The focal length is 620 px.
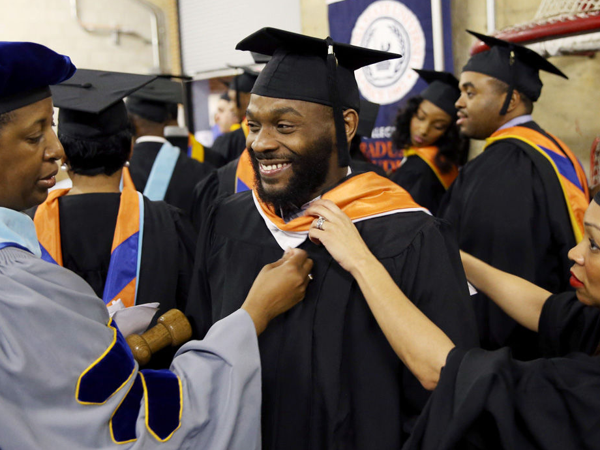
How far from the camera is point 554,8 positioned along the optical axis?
4.33 meters

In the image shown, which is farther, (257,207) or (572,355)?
(257,207)

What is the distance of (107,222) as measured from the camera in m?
2.34

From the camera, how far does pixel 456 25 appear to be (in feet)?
18.7

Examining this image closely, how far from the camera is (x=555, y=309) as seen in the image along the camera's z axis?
1852mm

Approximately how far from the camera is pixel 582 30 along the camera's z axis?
3606 mm

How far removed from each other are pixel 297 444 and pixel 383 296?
1.46 ft

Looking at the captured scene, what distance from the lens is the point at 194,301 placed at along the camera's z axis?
1.92 m

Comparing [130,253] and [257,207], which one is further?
[130,253]

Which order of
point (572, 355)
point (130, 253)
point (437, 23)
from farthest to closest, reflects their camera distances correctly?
point (437, 23) → point (130, 253) → point (572, 355)

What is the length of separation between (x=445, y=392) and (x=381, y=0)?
5.27 metres

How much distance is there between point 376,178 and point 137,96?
270 centimetres

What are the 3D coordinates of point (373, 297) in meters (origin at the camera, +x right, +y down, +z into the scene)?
(0.17, 0.17, 1.48)

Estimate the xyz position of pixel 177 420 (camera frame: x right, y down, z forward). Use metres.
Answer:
(-0.24, 0.38, 1.23)

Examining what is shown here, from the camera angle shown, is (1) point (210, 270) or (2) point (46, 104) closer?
(2) point (46, 104)

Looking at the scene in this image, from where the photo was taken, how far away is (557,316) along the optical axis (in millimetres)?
1838

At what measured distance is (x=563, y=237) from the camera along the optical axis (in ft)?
9.67

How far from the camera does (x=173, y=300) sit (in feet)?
7.87

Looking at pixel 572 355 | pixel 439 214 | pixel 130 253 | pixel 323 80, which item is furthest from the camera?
pixel 439 214

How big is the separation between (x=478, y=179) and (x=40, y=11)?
8066 millimetres

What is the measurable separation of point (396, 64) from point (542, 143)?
9.88ft

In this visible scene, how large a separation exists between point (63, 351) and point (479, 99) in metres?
2.81

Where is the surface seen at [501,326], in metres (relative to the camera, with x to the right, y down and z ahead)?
(0.96, 0.48, 2.94)
